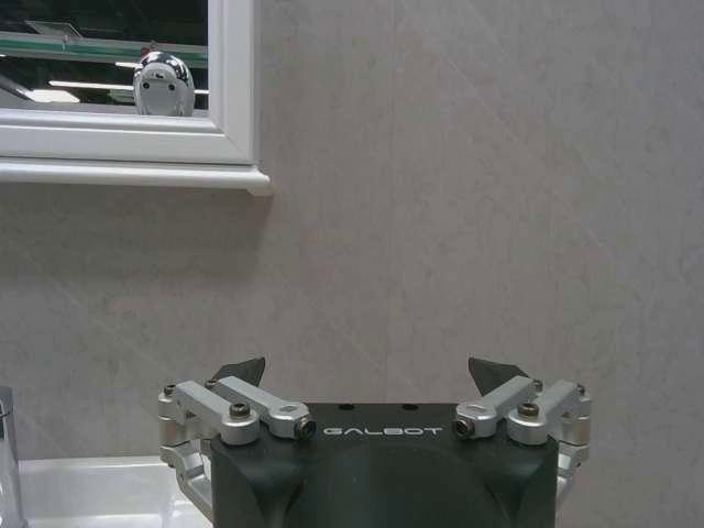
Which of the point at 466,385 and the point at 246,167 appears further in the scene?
the point at 466,385

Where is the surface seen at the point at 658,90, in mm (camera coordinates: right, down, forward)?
(461, -260, 628)

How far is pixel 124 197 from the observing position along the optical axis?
56.0cm

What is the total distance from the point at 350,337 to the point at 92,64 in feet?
1.556

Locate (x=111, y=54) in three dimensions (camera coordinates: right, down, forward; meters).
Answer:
(-0.280, -0.257, 0.516)

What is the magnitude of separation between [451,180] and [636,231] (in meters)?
0.299

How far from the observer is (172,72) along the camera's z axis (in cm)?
49.8

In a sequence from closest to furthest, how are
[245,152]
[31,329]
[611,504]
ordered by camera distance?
[245,152] < [31,329] < [611,504]

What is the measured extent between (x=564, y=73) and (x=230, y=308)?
577 mm

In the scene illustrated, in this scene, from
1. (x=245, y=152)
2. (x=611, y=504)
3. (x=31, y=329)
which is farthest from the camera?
(x=611, y=504)

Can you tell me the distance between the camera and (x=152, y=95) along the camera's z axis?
0.500 meters

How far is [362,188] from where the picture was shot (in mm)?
596

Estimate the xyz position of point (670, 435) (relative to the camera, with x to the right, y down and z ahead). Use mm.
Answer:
(520, 268, 682)

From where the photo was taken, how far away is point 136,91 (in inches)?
19.66

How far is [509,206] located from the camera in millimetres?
622

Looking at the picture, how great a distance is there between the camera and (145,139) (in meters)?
0.454

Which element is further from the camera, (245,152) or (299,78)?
(299,78)

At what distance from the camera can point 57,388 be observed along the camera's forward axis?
579 millimetres

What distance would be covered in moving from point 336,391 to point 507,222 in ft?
1.146

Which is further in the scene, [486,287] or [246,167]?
[486,287]

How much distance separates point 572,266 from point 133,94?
635 mm

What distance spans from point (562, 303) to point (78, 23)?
74.8 cm

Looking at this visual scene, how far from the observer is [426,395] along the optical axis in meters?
0.648
